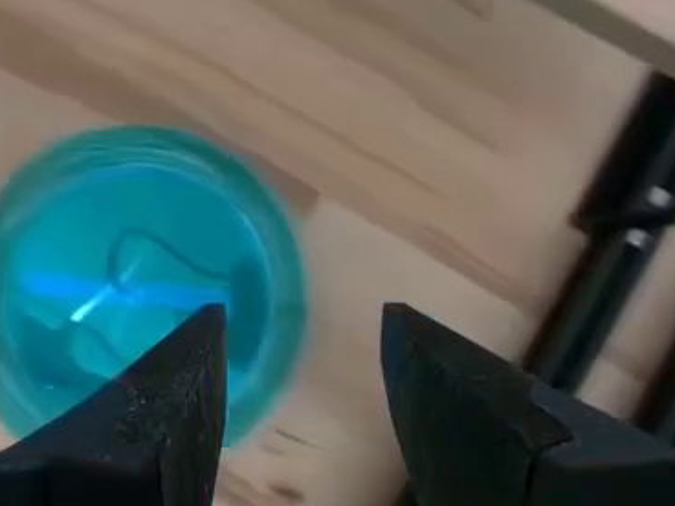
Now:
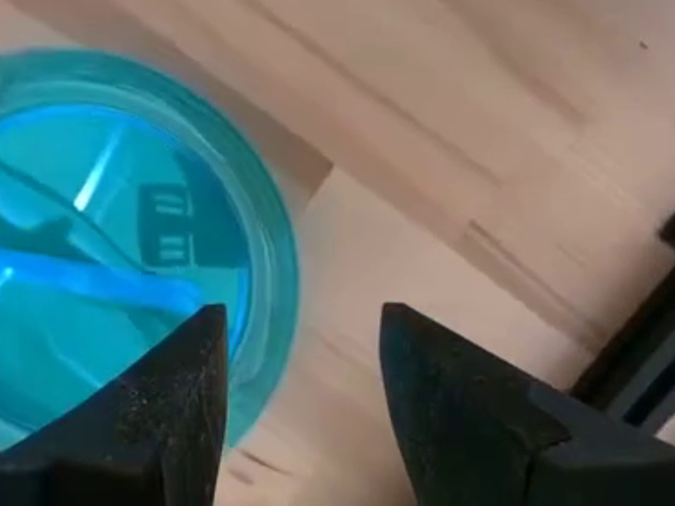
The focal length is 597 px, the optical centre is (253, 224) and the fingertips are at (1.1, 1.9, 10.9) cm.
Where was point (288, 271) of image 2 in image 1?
[295, 276]
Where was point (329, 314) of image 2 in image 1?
[329, 307]
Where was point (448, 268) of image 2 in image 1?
[416, 262]
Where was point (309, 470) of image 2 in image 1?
[331, 443]
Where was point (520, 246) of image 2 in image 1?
[465, 240]
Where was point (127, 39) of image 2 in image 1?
[159, 114]
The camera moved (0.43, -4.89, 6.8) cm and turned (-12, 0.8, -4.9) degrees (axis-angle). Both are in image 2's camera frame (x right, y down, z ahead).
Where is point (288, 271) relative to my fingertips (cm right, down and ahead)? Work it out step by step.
Same point in image 1: (295, 276)
Lens distortion: small
Corrected for the turn = (295, 276) rotated by (12, -0.8, 4.9) degrees = (287, 154)
Disparity in y = 154 − 271 = -117 px
Pixels from centre = 154 − 224 = -70 px
Depth = (focal length × move down − pixels from centre × move ahead) ÷ disparity = (597 × (-4.89) − (-70) × 6.8) ÷ (-117) = (-2919.33 − (-476)) ÷ (-117) = -2443.33 ÷ (-117) = 20.9 cm
Right of the camera = (x − centre x) × depth ÷ focal length = (288 − 253) × 20.9 ÷ 597 = 1.2 cm
Down from the camera = (y − centre y) × depth ÷ focal length = (271 − 224) × 20.9 ÷ 597 = 1.6 cm
Offset = (right, down, depth) − fingertips = (1.2, 1.6, 20.9) − (1.1, 1.9, 10.9) = (0.1, -0.3, 10.0) cm
Between the fingers? no
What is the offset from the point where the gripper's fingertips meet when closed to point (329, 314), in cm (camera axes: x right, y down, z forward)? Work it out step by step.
Same point in image 1: (329, 307)
Lens distortion: small
Corrected for the turn = (329, 307) rotated by (12, -0.8, 4.9) degrees = (318, 187)
Disparity in y = 187 − 314 = -127 px
Pixels from centre = 187 − 224 = -37 px
Depth = (focal length × move down − pixels from centre × move ahead) ÷ disparity = (597 × (-4.89) − (-37) × 6.8) ÷ (-127) = (-2919.33 − (-251.6)) ÷ (-127) = -2667.73 ÷ (-127) = 21.0 cm
Right of the camera = (x − centre x) × depth ÷ focal length = (329 − 253) × 21.0 ÷ 597 = 2.7 cm
Down from the camera = (y − centre y) × depth ÷ focal length = (314 − 224) × 21.0 ÷ 597 = 3.2 cm
Offset = (right, down, depth) − fingertips = (2.7, 3.2, 21.0) − (1.1, 1.9, 10.9) = (1.6, 1.3, 10.1) cm
Between the fingers? no
